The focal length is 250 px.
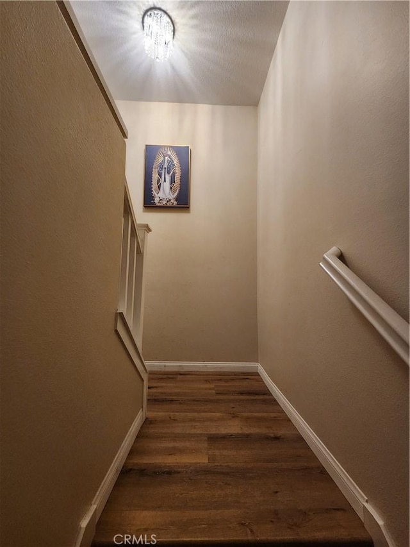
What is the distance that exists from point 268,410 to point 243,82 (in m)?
3.16

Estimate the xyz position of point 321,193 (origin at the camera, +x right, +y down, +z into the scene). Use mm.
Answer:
(658, -447, 1419)

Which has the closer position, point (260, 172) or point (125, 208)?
point (125, 208)

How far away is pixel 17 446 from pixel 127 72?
127 inches

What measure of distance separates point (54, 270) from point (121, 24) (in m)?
2.57

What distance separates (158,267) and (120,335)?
1.73 metres

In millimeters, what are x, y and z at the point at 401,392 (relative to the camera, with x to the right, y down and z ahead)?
(648, 392, 830)

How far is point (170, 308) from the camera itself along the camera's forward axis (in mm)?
2881

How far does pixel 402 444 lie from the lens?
819 millimetres

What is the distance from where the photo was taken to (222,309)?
2879mm

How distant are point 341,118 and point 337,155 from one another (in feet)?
0.55

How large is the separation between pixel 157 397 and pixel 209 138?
9.26 ft

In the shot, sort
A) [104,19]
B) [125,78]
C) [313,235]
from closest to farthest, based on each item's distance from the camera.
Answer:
1. [313,235]
2. [104,19]
3. [125,78]

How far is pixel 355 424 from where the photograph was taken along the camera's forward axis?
105cm

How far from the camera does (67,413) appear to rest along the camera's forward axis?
79 centimetres

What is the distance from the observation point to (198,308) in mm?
2883

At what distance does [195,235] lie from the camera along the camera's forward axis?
116 inches

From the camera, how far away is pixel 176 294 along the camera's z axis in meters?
2.90

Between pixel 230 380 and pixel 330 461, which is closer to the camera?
pixel 330 461

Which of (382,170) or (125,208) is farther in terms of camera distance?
(125,208)

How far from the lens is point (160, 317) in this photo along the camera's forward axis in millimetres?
2865

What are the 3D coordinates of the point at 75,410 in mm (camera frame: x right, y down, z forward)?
(-430, 454, 836)

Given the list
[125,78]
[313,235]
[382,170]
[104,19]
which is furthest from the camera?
[125,78]
